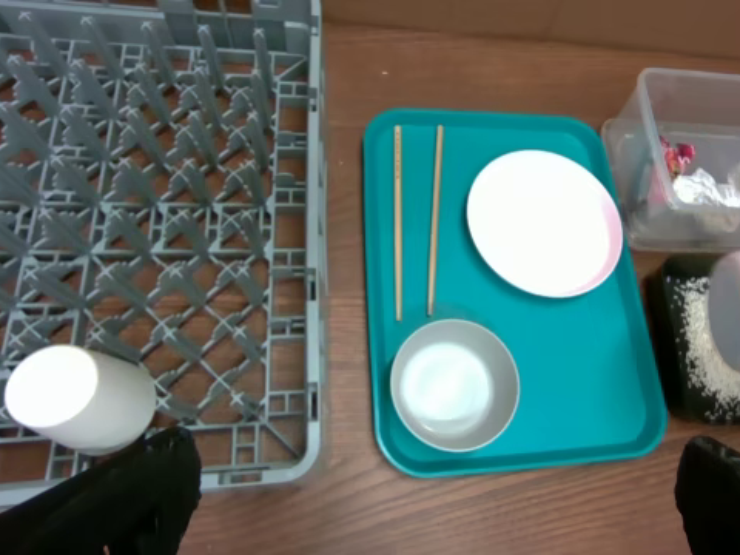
the white cup at (77, 392) left/right from fingers = 24.5 centimetres to the left
the white cup at (77, 392) z-depth = 33.5 centimetres
